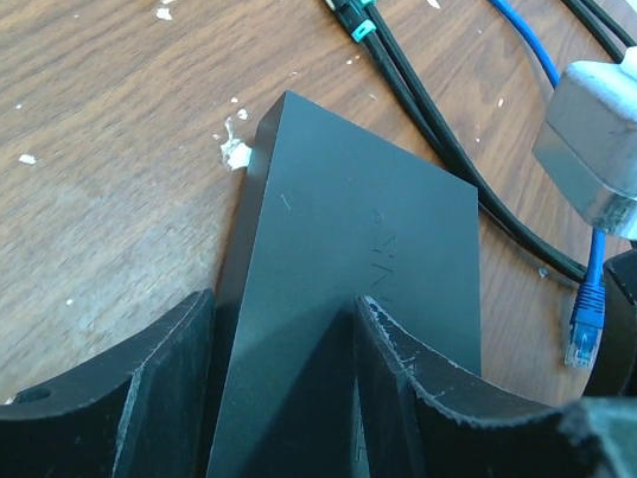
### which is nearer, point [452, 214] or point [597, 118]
point [597, 118]

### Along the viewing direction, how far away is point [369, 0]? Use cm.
24.2

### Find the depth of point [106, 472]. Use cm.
6.4

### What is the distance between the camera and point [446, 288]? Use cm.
17.5

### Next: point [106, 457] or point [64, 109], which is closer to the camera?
point [106, 457]

